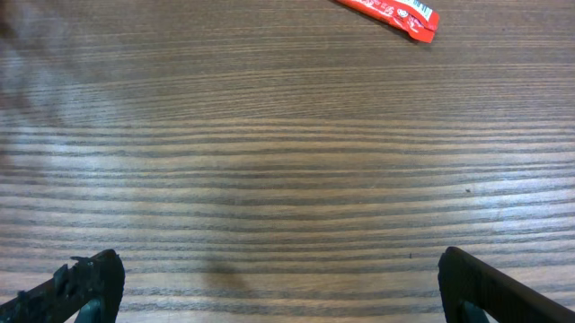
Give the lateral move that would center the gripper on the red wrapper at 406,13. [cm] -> The TCP must translate sideways to align with the red wrapper at 406,13, by 8.4 cm to the right.
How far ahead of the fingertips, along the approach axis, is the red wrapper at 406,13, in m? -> Looking down the gripper's axis, the fingertips are behind the red wrapper at 406,13 by 0.160 m.
